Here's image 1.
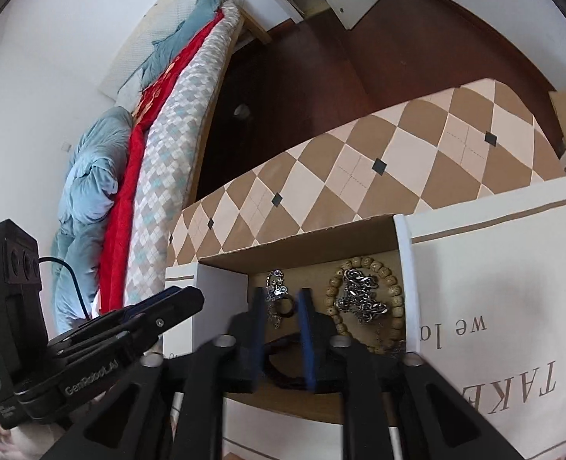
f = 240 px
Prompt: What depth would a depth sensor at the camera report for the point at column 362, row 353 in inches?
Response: 3 in

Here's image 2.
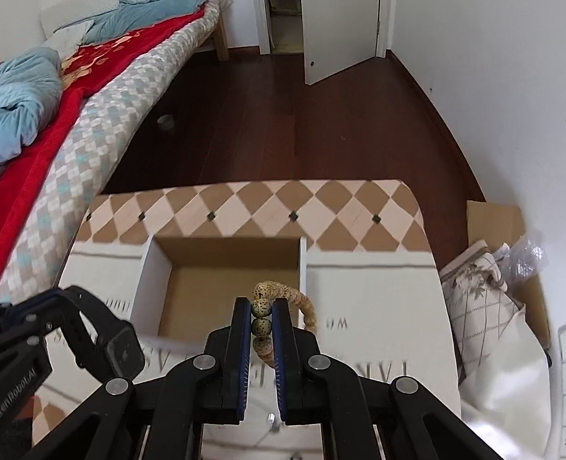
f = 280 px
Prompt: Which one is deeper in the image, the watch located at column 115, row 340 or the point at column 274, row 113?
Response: the point at column 274, row 113

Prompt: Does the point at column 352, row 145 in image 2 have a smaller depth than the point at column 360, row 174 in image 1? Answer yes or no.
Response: no

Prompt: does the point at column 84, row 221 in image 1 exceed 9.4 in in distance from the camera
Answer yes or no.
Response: yes

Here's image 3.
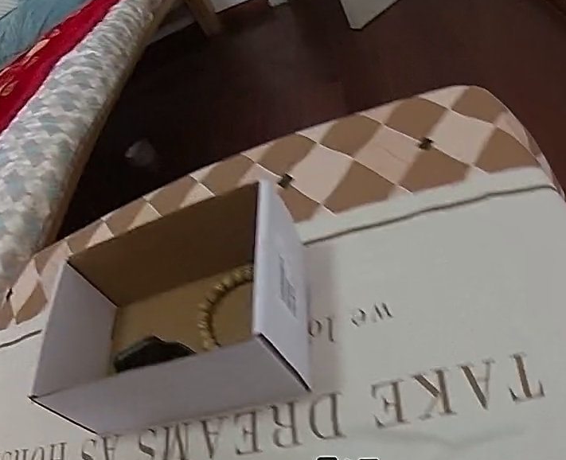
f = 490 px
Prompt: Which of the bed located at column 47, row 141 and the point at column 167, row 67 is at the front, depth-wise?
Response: the bed located at column 47, row 141

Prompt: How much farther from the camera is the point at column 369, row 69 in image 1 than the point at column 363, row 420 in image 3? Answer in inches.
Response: 22 in

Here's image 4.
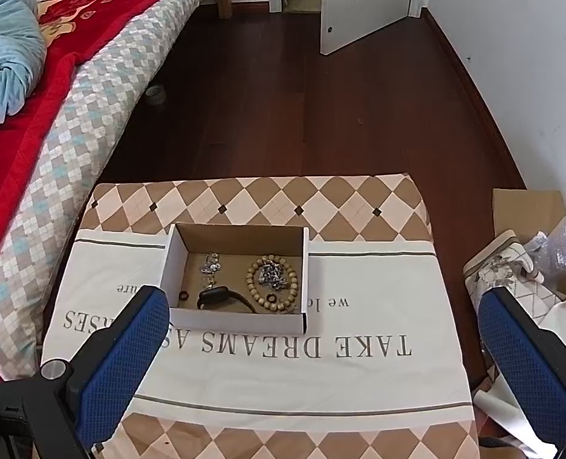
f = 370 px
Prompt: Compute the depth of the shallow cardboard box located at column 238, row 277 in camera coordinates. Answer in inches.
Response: 20 in

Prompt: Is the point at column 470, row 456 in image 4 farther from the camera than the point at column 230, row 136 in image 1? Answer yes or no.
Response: no

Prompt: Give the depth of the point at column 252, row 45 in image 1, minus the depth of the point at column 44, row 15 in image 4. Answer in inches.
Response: 12 in

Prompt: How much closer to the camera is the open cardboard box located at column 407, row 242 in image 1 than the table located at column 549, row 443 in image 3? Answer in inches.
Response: 4 in

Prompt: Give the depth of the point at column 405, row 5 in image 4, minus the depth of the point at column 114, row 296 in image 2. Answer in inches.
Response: 59 in

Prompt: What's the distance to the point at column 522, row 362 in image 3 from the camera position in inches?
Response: 10 in

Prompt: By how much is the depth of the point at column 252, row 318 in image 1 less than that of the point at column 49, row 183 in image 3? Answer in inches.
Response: 26 in

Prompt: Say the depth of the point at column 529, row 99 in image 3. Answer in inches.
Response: 42 in

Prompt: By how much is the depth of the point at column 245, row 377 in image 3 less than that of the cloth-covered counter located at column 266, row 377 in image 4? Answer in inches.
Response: 7 in

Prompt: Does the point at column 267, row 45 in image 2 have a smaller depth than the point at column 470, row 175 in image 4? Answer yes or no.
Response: no

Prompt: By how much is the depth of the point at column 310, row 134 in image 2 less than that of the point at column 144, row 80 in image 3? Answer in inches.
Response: 34 in

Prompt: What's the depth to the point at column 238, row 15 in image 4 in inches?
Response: 79 in

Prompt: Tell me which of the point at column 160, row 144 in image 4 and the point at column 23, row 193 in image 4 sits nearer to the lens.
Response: the point at column 23, row 193 in image 4

